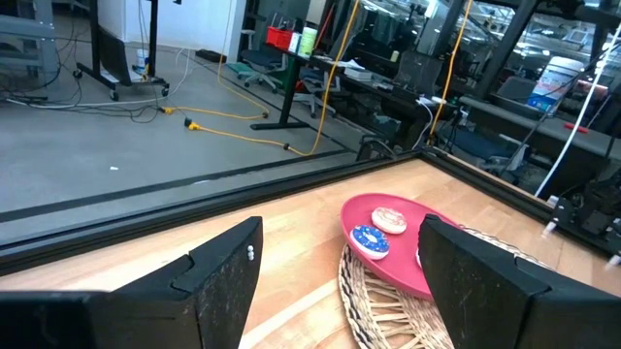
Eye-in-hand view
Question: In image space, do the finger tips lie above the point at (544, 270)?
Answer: yes

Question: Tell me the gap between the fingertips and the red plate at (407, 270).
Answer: 29.5 centimeters

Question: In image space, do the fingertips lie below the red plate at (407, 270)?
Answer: no

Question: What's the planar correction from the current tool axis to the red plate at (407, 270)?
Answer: 10.0 centimeters to the right, then 17.5 centimeters down

